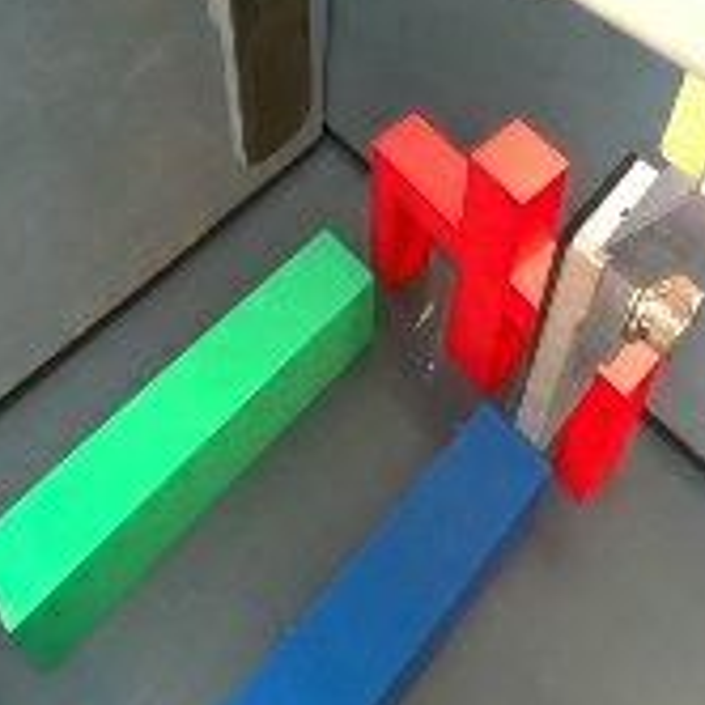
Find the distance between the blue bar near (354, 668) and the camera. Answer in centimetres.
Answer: 24.2 centimetres
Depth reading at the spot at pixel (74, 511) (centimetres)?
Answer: 27.3 centimetres
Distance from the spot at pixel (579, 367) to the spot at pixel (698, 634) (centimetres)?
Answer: 20.8 centimetres
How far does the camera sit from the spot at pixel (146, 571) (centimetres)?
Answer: 29.9 centimetres
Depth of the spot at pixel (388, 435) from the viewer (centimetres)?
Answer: 33.5 centimetres
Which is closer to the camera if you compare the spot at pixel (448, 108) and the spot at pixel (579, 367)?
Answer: The spot at pixel (579, 367)
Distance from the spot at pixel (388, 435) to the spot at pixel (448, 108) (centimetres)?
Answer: 15.6 centimetres
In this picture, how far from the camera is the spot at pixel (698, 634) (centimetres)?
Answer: 28.6 centimetres
